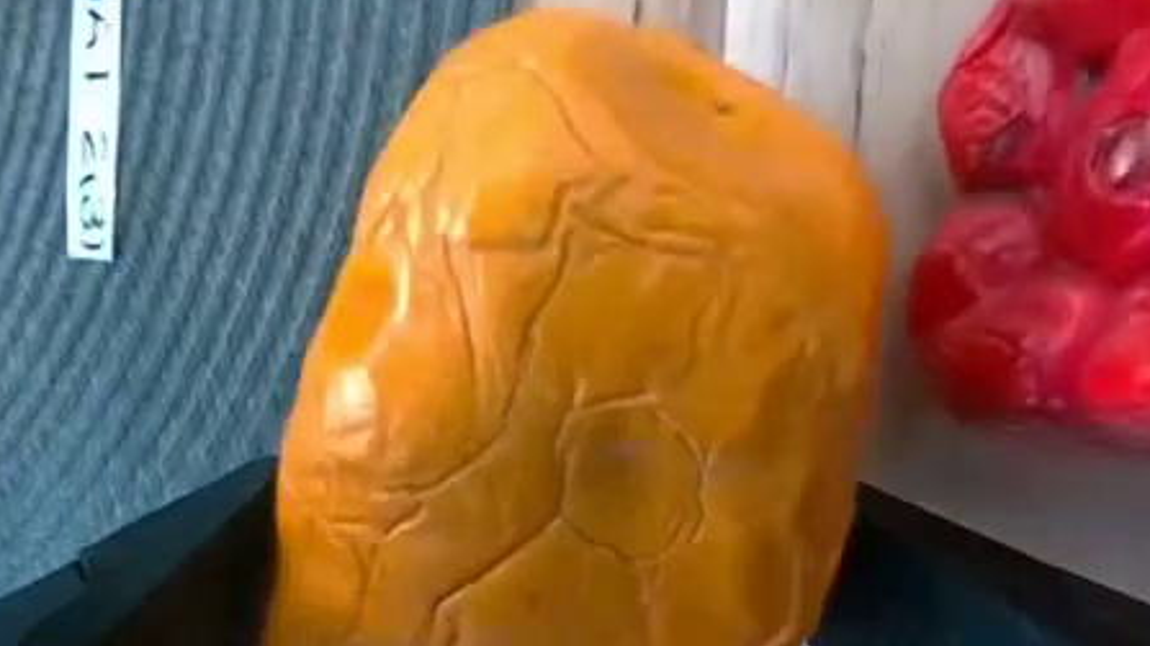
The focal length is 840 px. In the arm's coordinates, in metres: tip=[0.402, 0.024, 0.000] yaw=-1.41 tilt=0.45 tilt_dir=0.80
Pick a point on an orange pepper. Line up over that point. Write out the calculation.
Orange pepper: at (575, 374)
Where the gripper would land: (553, 501)
Gap right in the image ≈ 0.009 m
Gap up in the image ≈ 0.017 m
Image right, in the arm's axes = (cos(yaw), sin(yaw)) = (cos(-1.41), sin(-1.41)) = (0.160, -0.987)
Image up, in the arm's axes = (-sin(yaw), cos(yaw)) = (0.987, 0.160)
Move = gap right × image right + gap up × image up = 0.009 × (0.160, -0.987) + 0.017 × (0.987, 0.160) = (0.018, -0.006) m
Goal = tip + move = (0.402, 0.024) + (0.018, -0.006) = (0.420, 0.018) m
Distance to move = √(0.018² + (-0.006)²) = 0.019 m
Lined up before moving (within 0.02 m)? 0.019 < 0.02, so yes
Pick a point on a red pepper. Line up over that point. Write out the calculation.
Red pepper: at (1115, 166)
Where the gripper would land: (553, 501)
Gap right in the image ≈ 0.053 m
Gap up in the image ≈ 0.034 m
Image right, in the arm's axes = (cos(yaw), sin(yaw)) = (cos(-1.41), sin(-1.41)) = (0.160, -0.987)
Image up, in the arm's axes = (-sin(yaw), cos(yaw)) = (0.987, 0.160)
Move = gap right × image right + gap up × image up = 0.053 × (0.160, -0.987) + 0.034 × (0.987, 0.160) = (0.042, -0.047) m
Goal = tip + move = (0.402, 0.024) + (0.042, -0.047) = (0.444, -0.023) m
Distance to move = √(0.042² + (-0.047)²) = 0.063 m
Lined up before moving (within 0.02 m)? 0.063 ≥ 0.02, so no
